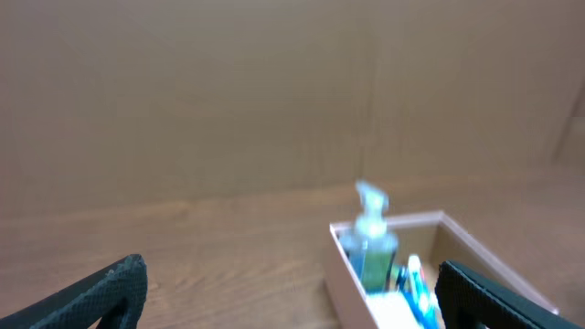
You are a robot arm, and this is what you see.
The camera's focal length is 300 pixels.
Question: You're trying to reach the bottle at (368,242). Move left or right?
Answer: The side of the gripper that the bottle at (368,242) is on is the right.

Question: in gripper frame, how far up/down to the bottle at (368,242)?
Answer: The gripper's vertical error to the bottle at (368,242), expressed in its own frame, is 188 mm down.

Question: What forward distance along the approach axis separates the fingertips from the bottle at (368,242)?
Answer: Measured along the approach axis, the fingertips are short of the bottle at (368,242) by 231 mm.

